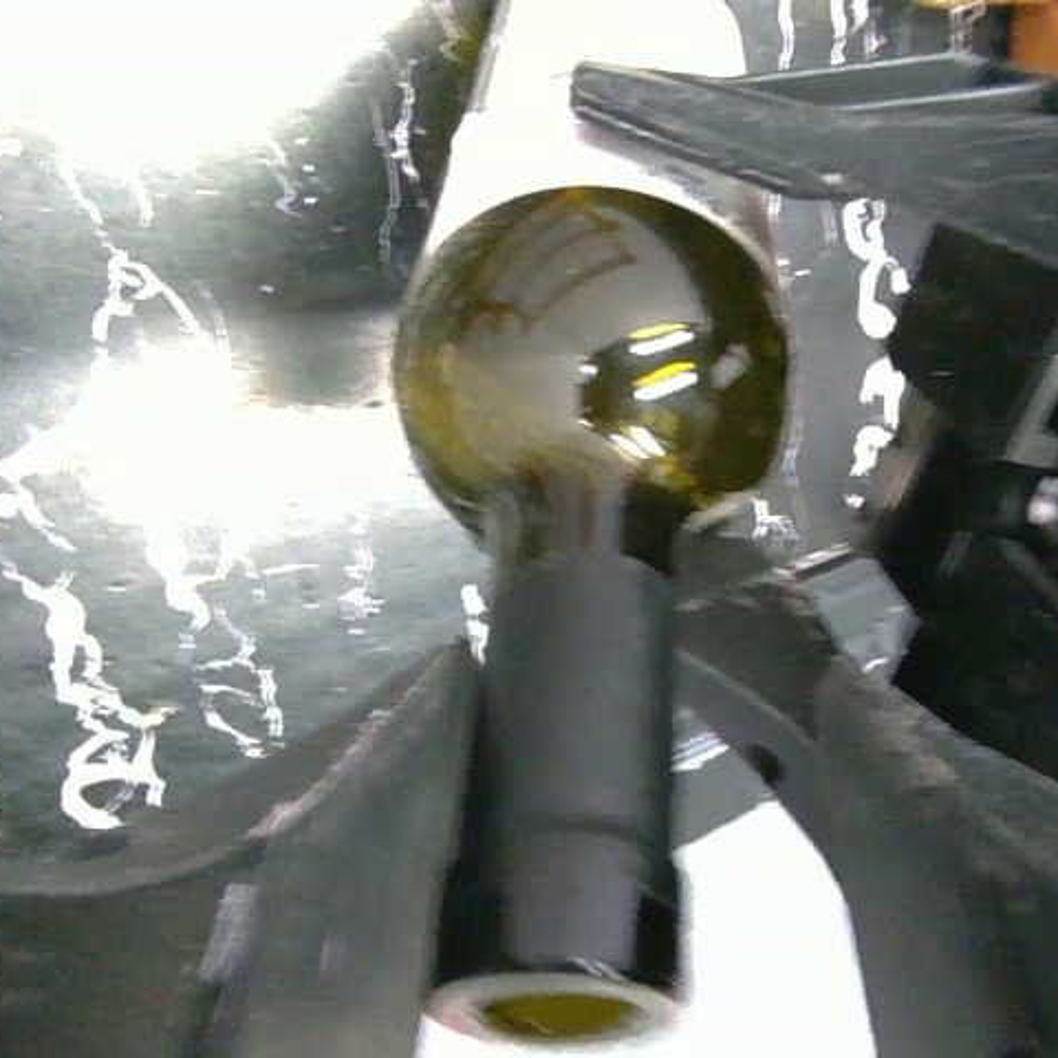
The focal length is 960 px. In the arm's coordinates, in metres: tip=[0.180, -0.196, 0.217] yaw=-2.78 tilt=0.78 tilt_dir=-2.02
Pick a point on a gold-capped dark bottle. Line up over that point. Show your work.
Gold-capped dark bottle: at (591, 358)
Spot straight below the gripper: (285, 408)
Error right in the image ≈ 0.006 m
Error up in the image ≈ 0.043 m
Image right, in the arm's axes = (cos(yaw), sin(yaw)) = (cos(-2.78), sin(-2.78)) = (-0.935, -0.354)
Image up, in the arm's axes = (-sin(yaw), cos(yaw)) = (0.354, -0.935)
Move = error right * image right + error up * image up = 0.006 * (-0.935, -0.354) + 0.043 * (0.354, -0.935) = (0.010, -0.042) m
Target = tip + move = (0.180, -0.196) + (0.010, -0.042) = (0.190, -0.238) m
Distance to move = sqrt(0.010^2 + (-0.042)^2) = 0.043 m
Lined up already (within 0.02 m)? 0.043 >= 0.02, so no
